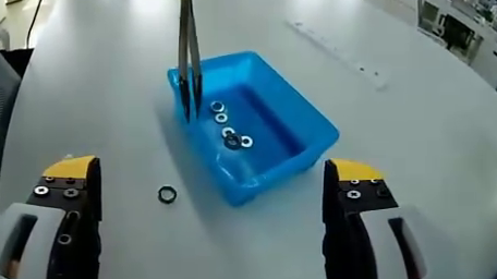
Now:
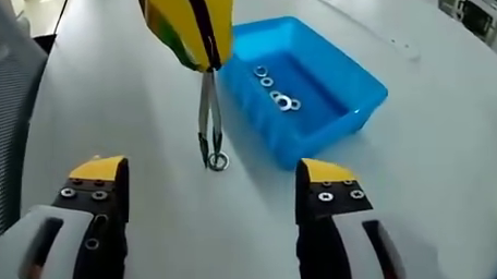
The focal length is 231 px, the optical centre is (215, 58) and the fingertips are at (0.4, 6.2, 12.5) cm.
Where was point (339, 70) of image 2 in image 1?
[293, 108]
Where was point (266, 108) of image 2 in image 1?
[217, 145]
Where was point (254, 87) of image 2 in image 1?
[208, 123]
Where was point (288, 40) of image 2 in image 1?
[246, 75]
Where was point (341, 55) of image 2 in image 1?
[296, 94]
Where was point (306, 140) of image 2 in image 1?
[255, 179]
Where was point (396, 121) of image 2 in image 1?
[358, 153]
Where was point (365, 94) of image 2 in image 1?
[317, 135]
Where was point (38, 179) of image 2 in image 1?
[14, 189]
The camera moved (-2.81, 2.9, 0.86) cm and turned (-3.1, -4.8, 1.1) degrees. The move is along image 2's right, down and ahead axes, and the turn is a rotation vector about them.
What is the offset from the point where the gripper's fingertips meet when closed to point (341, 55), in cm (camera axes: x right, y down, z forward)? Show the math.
In image 1: (296, 94)
Lens distortion: too large to triangulate
Depth by eye ≈ 22.5 cm
Right of the camera ≈ 13.8 cm
Down from the camera ≈ -0.3 cm
Offset = (right, down, depth) − fingertips = (13.8, -0.3, 22.5) − (0.4, 6.2, 12.5) = (13.4, -6.5, 10.0) cm
Between the fingers? no
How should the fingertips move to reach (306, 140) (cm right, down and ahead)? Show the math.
In image 1: (255, 179)
Lens distortion: too large to triangulate
Depth by eye ≈ 14.2 cm
Right of the camera ≈ 6.3 cm
Down from the camera ≈ 5.6 cm
Offset = (right, down, depth) − fingertips = (6.3, 5.6, 14.2) − (0.4, 6.2, 12.5) = (5.9, -0.6, 1.7) cm
Between the fingers? no
